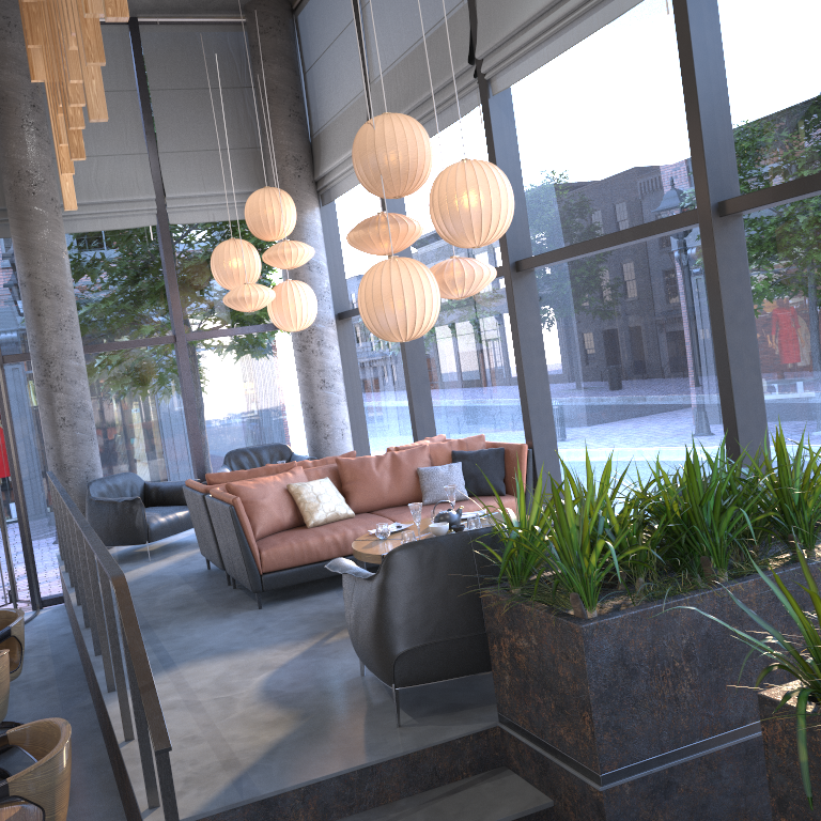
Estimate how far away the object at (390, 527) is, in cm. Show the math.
Edge pixels: (367, 530), (409, 527)
Real size ≈ 25.9 cm
Size in the image = √((409 − 367)² + (530 − 527)²) = 42 px
Focal length ≈ 950 px
Depth = focal length × real size ÷ size in the image = 950 × 25.9 ÷ 42 = 585.8 cm
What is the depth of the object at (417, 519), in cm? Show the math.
Edge pixels: (409, 503), (419, 538)
Real size ≈ 20.4 cm
Size in the image = √((419 − 409)² + (538 − 503)²) = 36 px
Depth = focal length × real size ÷ size in the image = 950 × 20.4 ÷ 36 = 538.3 cm
